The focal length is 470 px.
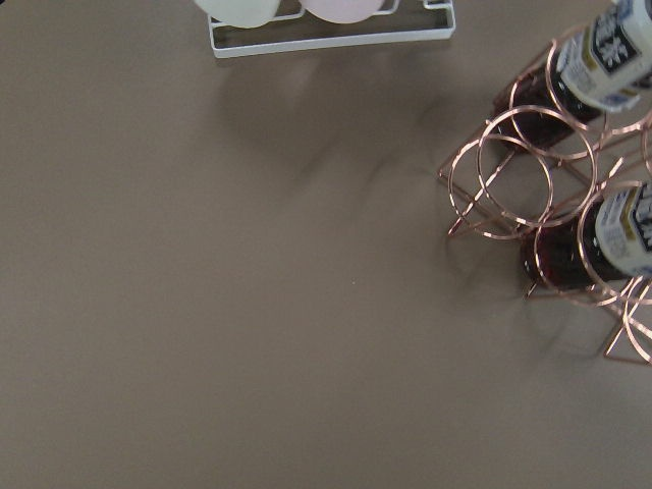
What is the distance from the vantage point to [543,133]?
0.42 m

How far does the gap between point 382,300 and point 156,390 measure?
0.687 feet

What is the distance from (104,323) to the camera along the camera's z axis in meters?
0.40

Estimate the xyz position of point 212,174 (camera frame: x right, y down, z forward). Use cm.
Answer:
(-10.3, -6.5, 42.7)

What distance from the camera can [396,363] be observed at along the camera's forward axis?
1.393 ft

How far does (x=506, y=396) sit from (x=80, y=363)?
0.37 m

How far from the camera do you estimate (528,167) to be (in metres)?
0.46

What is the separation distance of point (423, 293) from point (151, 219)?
25.2cm

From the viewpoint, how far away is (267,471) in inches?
15.73

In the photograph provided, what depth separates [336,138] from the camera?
445mm

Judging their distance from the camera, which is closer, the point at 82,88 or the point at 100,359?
the point at 100,359

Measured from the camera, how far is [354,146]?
1.463 ft

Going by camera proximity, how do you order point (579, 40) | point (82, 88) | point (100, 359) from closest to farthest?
point (579, 40)
point (100, 359)
point (82, 88)

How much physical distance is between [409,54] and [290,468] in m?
0.40

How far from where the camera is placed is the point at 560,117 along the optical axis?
38.9cm

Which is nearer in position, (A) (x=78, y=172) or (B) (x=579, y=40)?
(B) (x=579, y=40)

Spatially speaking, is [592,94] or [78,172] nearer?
[592,94]

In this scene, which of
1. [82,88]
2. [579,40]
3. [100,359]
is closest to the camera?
[579,40]

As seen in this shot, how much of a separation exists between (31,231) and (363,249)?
0.29 m

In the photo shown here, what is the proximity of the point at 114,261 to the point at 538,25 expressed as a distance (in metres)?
0.47

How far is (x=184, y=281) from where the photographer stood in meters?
0.41

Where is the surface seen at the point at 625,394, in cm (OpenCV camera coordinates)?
(28.2, 13.9, 44.6)

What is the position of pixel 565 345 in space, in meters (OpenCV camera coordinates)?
(0.225, 0.093, 0.445)
